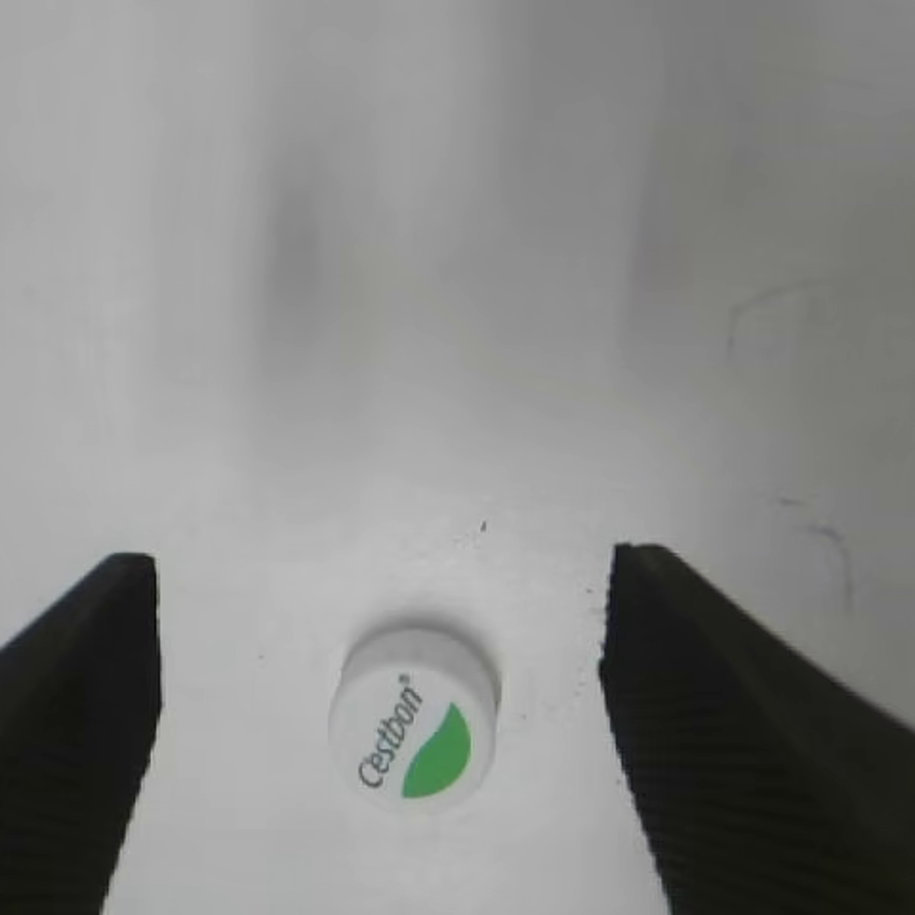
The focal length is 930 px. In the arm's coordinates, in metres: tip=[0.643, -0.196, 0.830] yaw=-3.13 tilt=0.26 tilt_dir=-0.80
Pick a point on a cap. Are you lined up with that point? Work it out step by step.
Cap: at (414, 740)
Going straight down, the gripper lands at: (430, 490)
Gap right in the picture ≈ -0.002 m
Gap up in the picture ≈ -0.046 m
Picture right, in the arm's axes = (cos(yaw), sin(yaw)) = (cos(-3.13), sin(-3.13)) = (-1.000, -0.012)
Picture up, in the arm's axes = (-sin(yaw), cos(yaw)) = (0.012, -1.000)
Move = gap right · picture right + gap up · picture up = -0.002 · (-1.000, -0.012) + (-0.046) · (0.012, -1.000) = (0.001, 0.046) m
Target = tip + move = (0.643, -0.196) + (0.001, 0.046) = (0.644, -0.150) m
Distance to move = √(0.001² + 0.046²) = 0.046 m
Lined up (within 0.02 m)? 0.046 ≥ 0.02, so no
